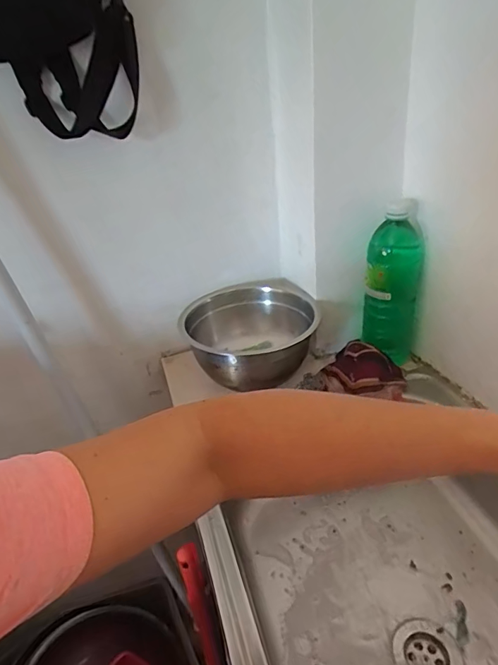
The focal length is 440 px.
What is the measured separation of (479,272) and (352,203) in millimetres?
241

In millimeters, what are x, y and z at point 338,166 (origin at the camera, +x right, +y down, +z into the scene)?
(132, -244, 656)

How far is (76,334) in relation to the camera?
29.96 inches

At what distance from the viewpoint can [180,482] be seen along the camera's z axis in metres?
0.285

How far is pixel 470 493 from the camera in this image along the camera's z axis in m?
0.667

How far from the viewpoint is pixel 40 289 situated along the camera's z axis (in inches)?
28.81

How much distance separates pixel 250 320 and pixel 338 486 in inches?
19.29

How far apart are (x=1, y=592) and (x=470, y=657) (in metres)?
0.492

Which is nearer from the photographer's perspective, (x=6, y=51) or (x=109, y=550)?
(x=109, y=550)

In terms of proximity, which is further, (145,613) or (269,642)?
(145,613)

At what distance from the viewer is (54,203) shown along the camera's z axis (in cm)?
83.8

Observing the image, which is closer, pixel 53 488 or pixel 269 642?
pixel 53 488

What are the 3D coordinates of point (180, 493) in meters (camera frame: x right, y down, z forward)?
(-0.044, 0.104, 0.287)

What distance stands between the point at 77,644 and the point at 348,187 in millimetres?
1125

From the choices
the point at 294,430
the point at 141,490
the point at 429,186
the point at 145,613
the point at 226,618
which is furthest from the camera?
the point at 145,613

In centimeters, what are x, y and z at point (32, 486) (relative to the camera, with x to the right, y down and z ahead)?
(-11.7, 8.3, 23.9)

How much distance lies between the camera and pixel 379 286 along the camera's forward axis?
657 mm

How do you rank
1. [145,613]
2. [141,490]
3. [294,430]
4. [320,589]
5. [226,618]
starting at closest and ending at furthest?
1. [141,490]
2. [294,430]
3. [226,618]
4. [320,589]
5. [145,613]

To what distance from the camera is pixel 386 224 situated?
640 millimetres

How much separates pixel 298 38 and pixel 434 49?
238 mm

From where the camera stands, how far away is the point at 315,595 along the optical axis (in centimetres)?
53.8

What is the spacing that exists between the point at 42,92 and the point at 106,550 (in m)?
0.649

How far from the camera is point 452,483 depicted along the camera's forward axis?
647 millimetres
